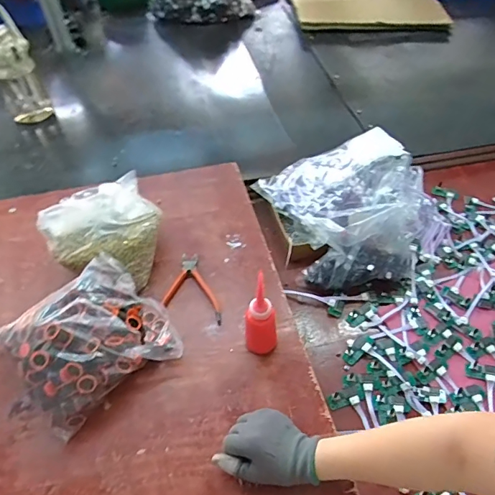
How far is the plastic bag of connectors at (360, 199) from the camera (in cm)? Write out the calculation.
Edges: (288, 233), (422, 171)
True size ≈ 30.3 cm
Size in pixels = √((422 - 288)² + (233 - 171)²) = 148 px
Focal length ≈ 430 px
Depth = focal length · true size / size in pixels = 430 · 30.3 / 148 = 88.0 cm
